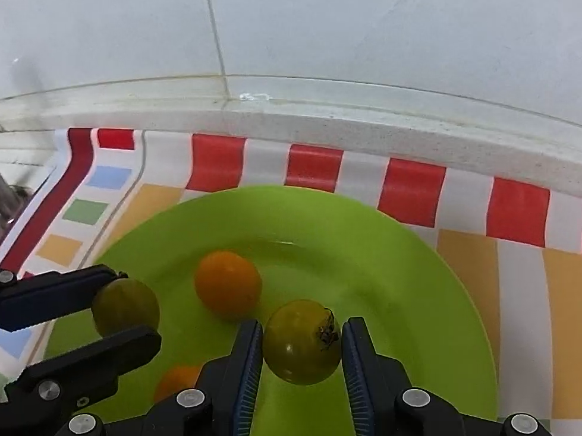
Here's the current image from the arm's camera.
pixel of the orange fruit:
(227, 285)
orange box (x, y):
not found
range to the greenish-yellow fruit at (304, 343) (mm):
111
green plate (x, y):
(415, 273)
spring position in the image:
not in view
